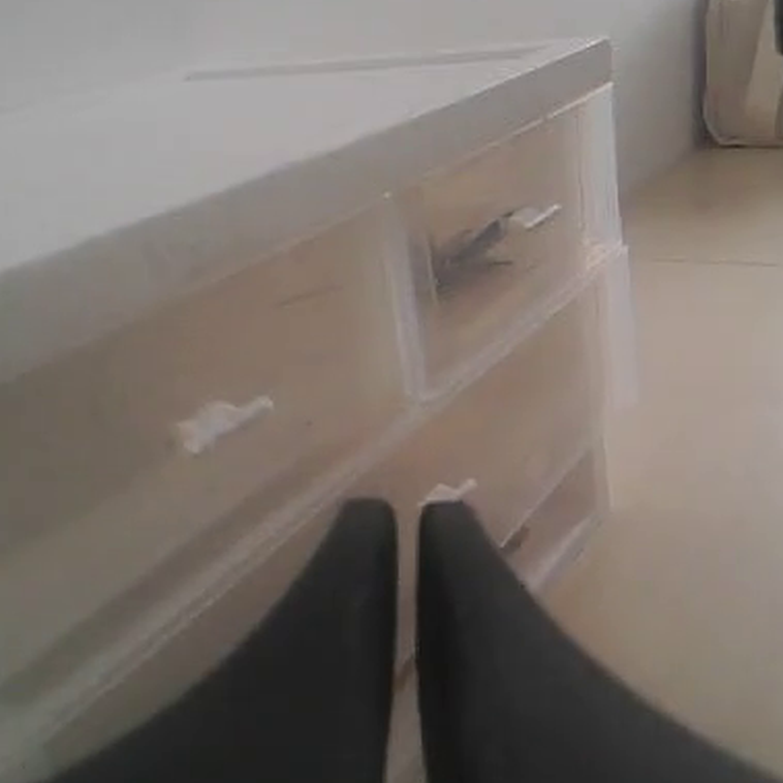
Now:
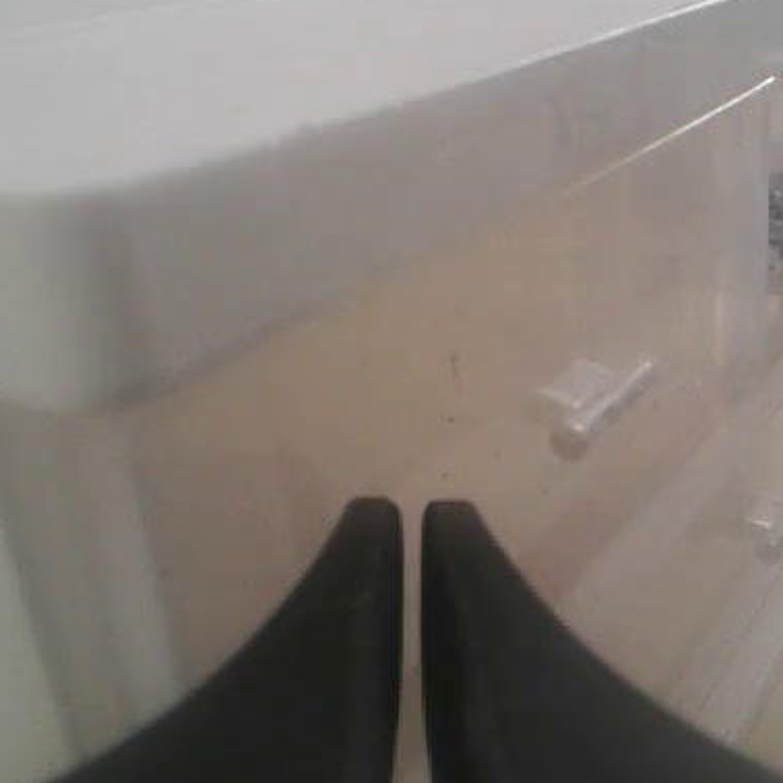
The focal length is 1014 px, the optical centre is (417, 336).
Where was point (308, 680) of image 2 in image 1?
on the gripper
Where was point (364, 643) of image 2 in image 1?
on the gripper
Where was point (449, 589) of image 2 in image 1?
on the gripper
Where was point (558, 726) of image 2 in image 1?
on the gripper
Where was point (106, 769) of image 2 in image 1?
on the gripper
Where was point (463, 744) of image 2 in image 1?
on the gripper
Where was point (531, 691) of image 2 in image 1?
on the gripper
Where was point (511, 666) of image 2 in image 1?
on the gripper
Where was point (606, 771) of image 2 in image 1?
on the gripper
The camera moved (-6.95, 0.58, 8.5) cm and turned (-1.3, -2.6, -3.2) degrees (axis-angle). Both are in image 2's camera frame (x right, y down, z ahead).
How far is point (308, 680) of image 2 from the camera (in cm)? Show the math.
Same point in image 1: it moves with the camera, so can't triangulate
Depth by eye ≈ 7.5 cm
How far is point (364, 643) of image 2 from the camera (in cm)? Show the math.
Same point in image 1: it moves with the camera, so can't triangulate
Depth by eye ≈ 8.2 cm
